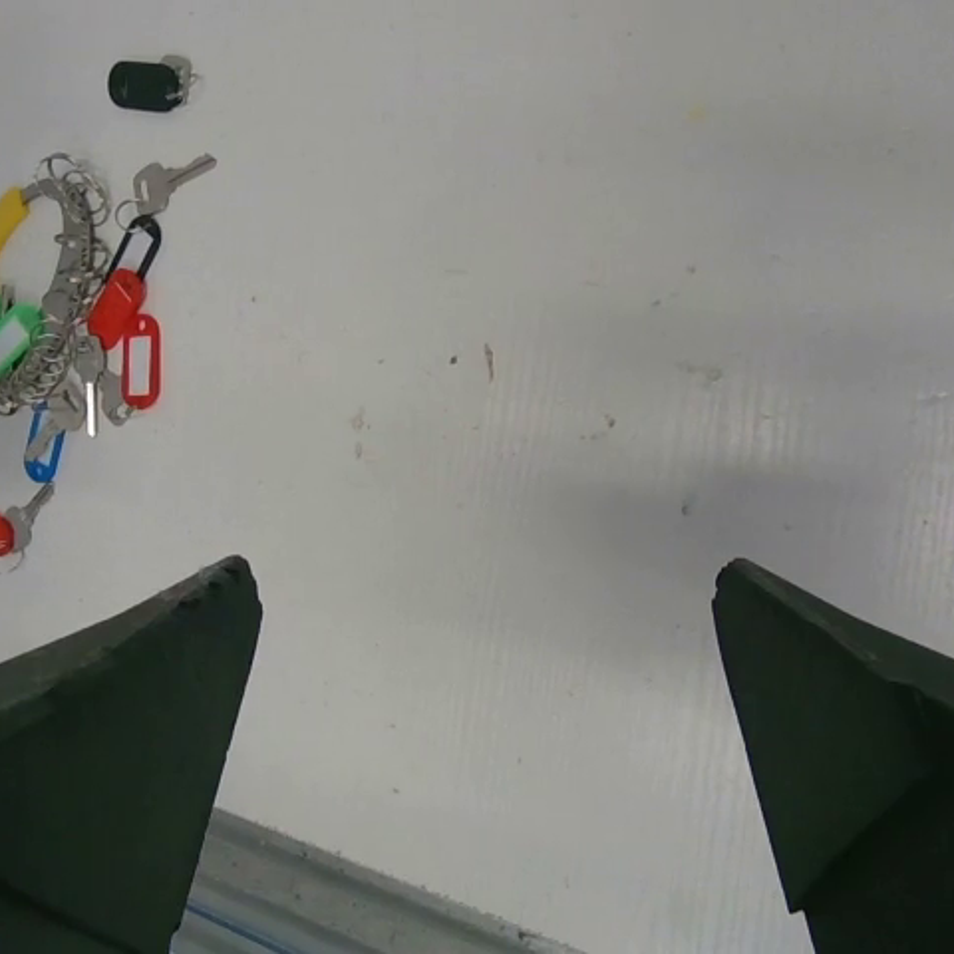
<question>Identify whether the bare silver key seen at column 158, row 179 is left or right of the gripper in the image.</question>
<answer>Left.</answer>
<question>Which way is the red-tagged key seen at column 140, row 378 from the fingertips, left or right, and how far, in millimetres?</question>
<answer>179 millimetres left.</answer>
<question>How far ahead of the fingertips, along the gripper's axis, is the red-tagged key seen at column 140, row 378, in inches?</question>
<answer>8.2 inches.</answer>
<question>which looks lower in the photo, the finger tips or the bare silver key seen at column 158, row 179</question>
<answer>The finger tips.</answer>
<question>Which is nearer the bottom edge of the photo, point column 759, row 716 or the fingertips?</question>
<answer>Point column 759, row 716.</answer>
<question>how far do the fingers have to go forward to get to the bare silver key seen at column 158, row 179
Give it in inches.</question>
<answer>11.0 inches.</answer>
